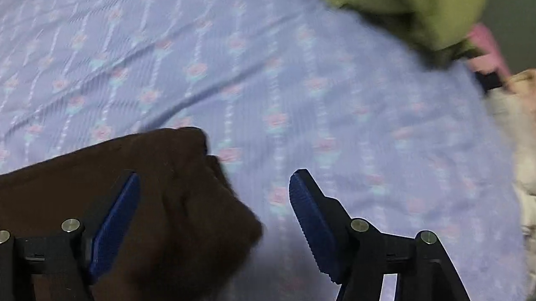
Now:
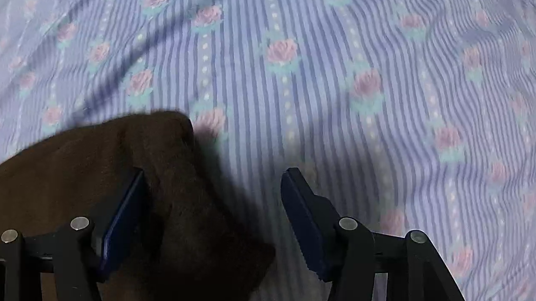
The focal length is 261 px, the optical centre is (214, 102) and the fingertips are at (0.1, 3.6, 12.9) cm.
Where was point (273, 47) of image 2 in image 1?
[273, 117]
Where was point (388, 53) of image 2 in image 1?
[343, 128]
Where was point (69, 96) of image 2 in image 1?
[120, 122]
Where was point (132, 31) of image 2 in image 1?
[178, 88]
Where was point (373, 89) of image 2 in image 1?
[331, 148]
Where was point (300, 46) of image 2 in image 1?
[290, 118]
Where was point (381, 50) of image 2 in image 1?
[339, 126]
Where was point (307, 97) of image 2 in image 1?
[290, 148]
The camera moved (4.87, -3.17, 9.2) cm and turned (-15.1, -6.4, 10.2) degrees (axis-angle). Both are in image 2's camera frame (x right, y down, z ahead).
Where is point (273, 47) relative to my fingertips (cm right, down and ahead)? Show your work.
Match in image 1: (273, 117)
Lens distortion: small
Without the rotation = (273, 117) rotated by (15.1, 6.4, -10.2) degrees = (302, 33)
Parallax in x = 302 - 273 = 29 px
Pixels from centre = 302 - 214 = 88 px
Depth = (focal length * move right - pixels from centre * move ahead) / parallax = (261 * 4.87 - 88 * 9.2) / 29 = (1271.07 - 809.6) / 29 = 461.47 / 29 = 15.9 cm
Right of the camera = (x - centre x) * depth / focal length = (273 - 214) * 15.9 / 261 = 3.6 cm
Down from the camera = (y - centre y) * depth / focal length = (47 - 102) * 15.9 / 261 = -3.4 cm
From the fingertips = (right, down, depth) - fingertips = (3.6, -3.4, 15.9) - (0.1, 3.6, 12.9) = (3.5, -7.0, 3.0) cm
Between the fingers? no
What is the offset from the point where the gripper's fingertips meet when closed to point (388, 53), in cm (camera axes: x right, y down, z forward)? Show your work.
Match in image 1: (343, 128)
Lens distortion: too large to triangulate
Depth ≈ 14.1 cm
Right of the camera ≈ 11.3 cm
Down from the camera ≈ -3.2 cm
From the fingertips = (right, down, depth) - fingertips = (11.3, -3.2, 14.1) - (0.1, 3.6, 12.9) = (11.2, -6.8, 1.2) cm
Between the fingers? no
